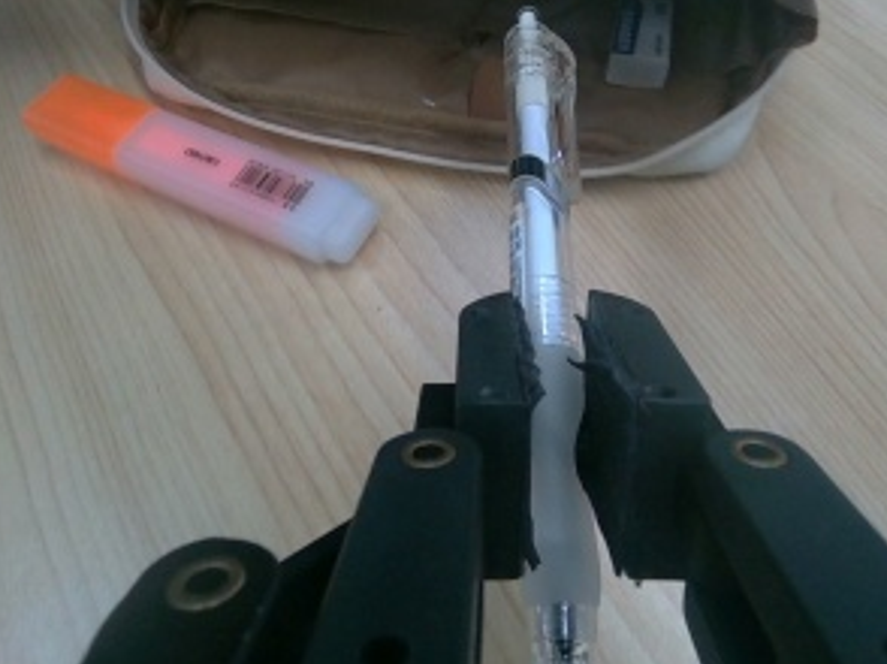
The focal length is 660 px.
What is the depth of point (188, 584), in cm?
5.5
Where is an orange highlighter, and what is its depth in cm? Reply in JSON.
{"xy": [203, 167], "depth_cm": 19.1}
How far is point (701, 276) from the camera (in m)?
0.18
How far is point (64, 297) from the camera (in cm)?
18.9
